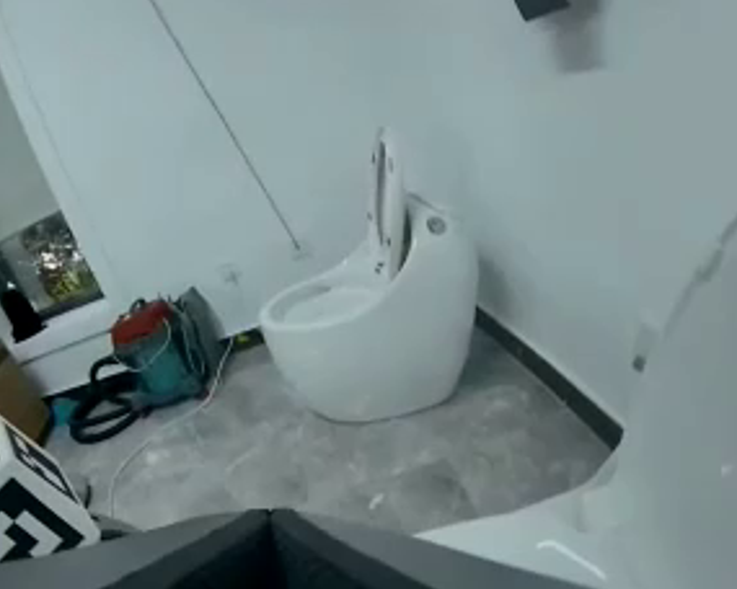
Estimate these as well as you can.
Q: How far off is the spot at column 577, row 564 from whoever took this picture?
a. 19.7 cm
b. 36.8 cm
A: b. 36.8 cm
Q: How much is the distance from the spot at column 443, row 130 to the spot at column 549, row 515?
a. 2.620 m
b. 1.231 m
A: b. 1.231 m
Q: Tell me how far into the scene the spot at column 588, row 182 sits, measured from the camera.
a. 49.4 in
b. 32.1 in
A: b. 32.1 in
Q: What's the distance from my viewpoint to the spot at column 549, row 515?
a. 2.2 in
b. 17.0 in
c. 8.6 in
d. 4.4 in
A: b. 17.0 in
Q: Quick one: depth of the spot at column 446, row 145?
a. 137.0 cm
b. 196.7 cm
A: a. 137.0 cm
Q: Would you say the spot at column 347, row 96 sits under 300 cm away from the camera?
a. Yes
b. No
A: a. Yes
